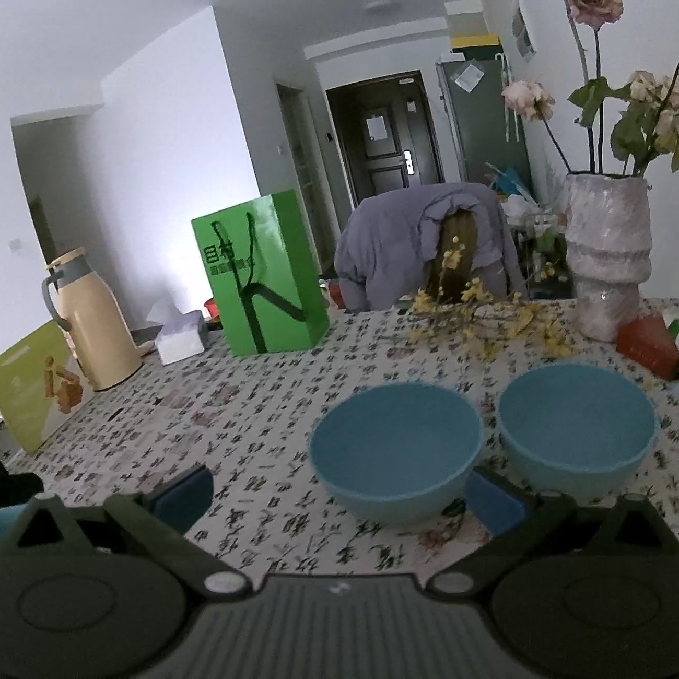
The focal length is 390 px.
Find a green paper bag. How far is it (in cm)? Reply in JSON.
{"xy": [254, 246], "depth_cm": 62.1}
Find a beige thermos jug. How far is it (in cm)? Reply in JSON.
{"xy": [89, 312], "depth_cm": 71.2}
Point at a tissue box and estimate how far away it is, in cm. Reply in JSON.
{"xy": [184, 338], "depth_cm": 78.7}
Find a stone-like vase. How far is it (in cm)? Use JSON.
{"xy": [608, 232], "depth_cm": 40.2}
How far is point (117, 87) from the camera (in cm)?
238.7
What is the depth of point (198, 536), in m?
0.363
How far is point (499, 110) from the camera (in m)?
2.296
